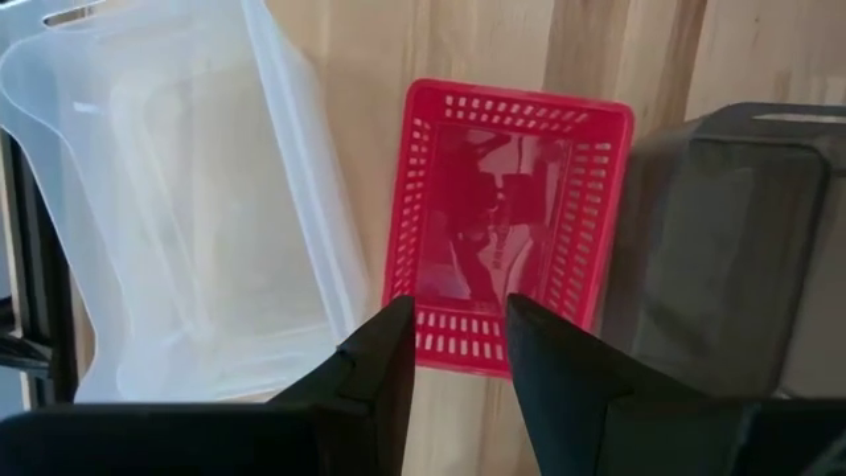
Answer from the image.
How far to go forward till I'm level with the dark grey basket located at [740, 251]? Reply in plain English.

Projected onto the approach axis, the distance from the fingertips to the dark grey basket located at [740, 251] comes to 0.160 metres.

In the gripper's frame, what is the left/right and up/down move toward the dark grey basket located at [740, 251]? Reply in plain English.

Aligning the claw with the dark grey basket located at [740, 251] in the tool frame takes 0.193 metres to the right and 0.044 metres down.

